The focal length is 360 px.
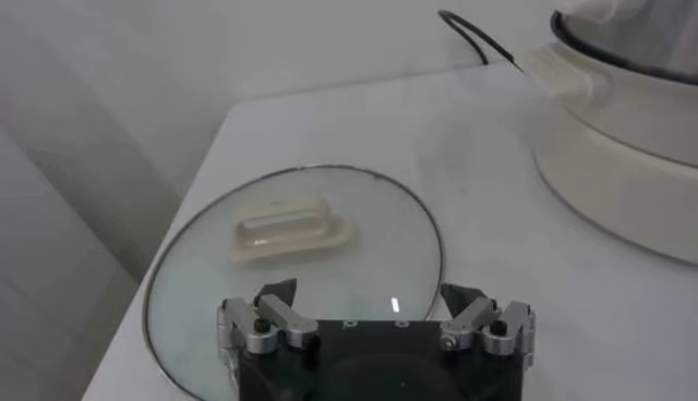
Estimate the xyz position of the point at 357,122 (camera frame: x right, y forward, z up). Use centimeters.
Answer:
(0.9, 53.6, 11.8)

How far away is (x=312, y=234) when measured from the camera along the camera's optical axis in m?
0.324

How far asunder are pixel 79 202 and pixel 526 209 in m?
0.883

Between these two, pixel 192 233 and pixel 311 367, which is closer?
pixel 311 367

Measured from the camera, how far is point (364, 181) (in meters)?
0.422

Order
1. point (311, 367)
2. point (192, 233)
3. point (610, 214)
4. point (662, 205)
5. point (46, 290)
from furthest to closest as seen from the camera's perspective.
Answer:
point (46, 290) → point (192, 233) → point (610, 214) → point (662, 205) → point (311, 367)

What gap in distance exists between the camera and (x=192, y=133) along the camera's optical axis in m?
0.688

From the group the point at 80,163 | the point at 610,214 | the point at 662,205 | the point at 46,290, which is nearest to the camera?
the point at 662,205

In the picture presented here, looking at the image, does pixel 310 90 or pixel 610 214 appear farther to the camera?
pixel 310 90

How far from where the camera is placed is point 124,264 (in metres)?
0.931

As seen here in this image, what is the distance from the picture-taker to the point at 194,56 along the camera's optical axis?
594 millimetres

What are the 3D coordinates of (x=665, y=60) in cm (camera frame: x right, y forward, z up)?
(20.1, 22.7, 9.0)

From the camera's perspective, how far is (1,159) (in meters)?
0.523

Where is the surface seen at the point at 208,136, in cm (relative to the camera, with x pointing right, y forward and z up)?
(-27.6, 69.5, 12.7)

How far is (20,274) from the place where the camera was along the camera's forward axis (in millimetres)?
523

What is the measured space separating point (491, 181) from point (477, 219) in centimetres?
6.3

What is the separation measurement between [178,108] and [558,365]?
0.677 meters

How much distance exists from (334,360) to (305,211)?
0.183 meters

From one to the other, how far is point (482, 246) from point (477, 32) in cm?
30.4

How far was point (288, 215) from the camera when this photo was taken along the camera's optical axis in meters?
0.314

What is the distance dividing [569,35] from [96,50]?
671 millimetres

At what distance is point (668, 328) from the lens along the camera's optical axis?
0.257 metres

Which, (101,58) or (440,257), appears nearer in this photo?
(440,257)
